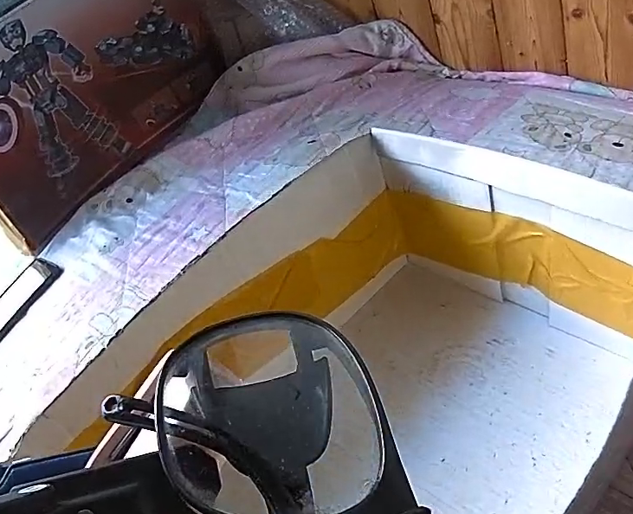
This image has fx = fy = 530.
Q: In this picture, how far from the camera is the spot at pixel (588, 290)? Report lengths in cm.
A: Around 28.9 centimetres
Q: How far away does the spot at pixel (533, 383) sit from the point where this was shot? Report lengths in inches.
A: Around 12.0 inches
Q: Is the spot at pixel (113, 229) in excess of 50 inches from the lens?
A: No
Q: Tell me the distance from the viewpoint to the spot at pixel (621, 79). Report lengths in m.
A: Around 0.543 metres
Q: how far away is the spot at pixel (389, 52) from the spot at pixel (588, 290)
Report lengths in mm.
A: Around 546 millimetres
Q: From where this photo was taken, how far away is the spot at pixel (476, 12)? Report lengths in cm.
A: Around 62.3 centimetres
